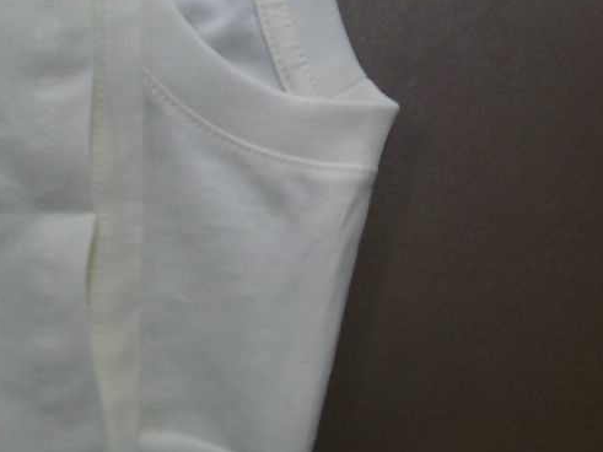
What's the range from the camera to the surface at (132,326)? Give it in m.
0.176 m
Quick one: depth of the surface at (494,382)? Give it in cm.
18.5 cm
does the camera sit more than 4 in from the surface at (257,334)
yes
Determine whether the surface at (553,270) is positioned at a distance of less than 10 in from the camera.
yes
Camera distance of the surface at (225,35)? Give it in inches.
7.5 in
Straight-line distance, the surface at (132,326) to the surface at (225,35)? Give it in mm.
100 mm
